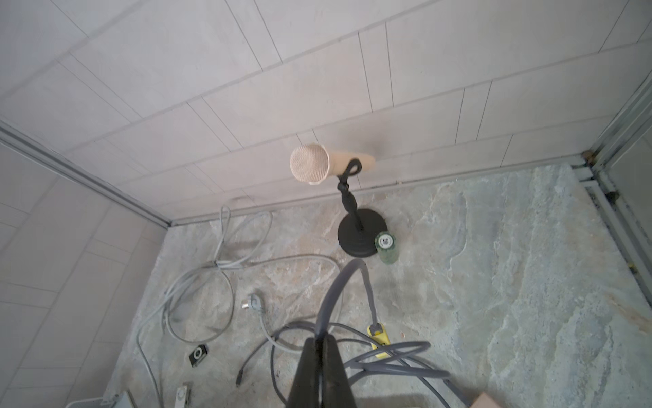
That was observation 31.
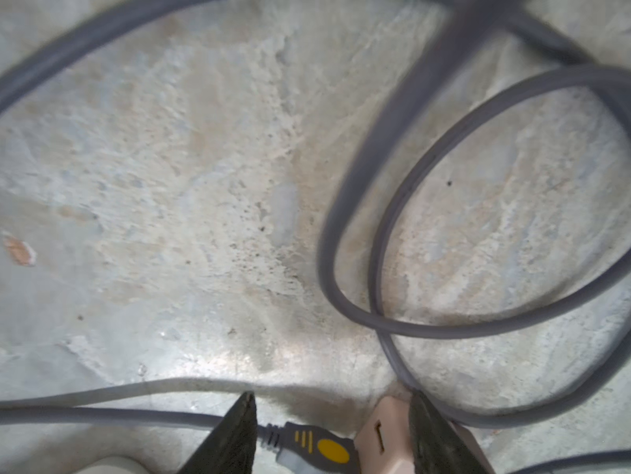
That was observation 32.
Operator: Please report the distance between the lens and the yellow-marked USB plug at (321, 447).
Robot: 3.8 inches
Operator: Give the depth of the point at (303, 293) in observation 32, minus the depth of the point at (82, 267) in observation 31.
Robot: -21.0 inches
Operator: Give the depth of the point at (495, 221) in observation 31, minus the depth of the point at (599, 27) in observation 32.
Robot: 14.7 inches
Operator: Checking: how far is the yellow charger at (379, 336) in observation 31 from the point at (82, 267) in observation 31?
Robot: 31.4 inches
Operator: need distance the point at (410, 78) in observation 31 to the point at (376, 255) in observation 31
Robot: 12.8 inches
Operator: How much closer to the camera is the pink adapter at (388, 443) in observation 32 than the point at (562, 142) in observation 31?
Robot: 14.1 inches
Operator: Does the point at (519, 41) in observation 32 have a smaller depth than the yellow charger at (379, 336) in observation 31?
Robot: Yes
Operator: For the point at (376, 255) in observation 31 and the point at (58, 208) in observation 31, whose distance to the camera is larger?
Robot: The point at (58, 208) in observation 31
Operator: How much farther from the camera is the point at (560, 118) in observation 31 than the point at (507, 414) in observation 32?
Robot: 11.7 inches
